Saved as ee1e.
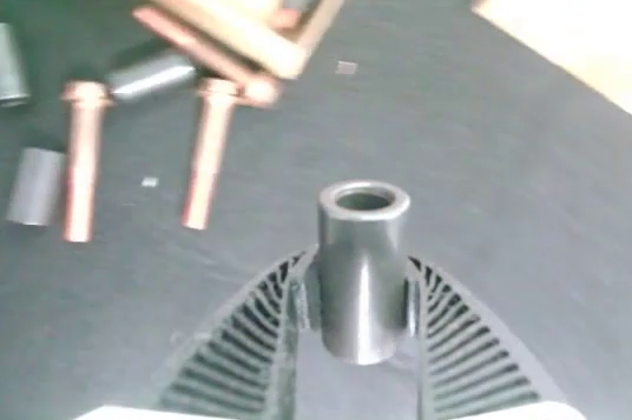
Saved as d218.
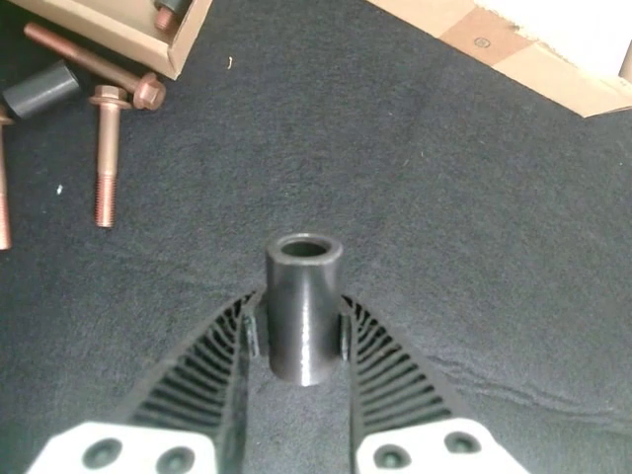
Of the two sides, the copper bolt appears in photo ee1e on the left.
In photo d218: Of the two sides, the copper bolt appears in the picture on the left.
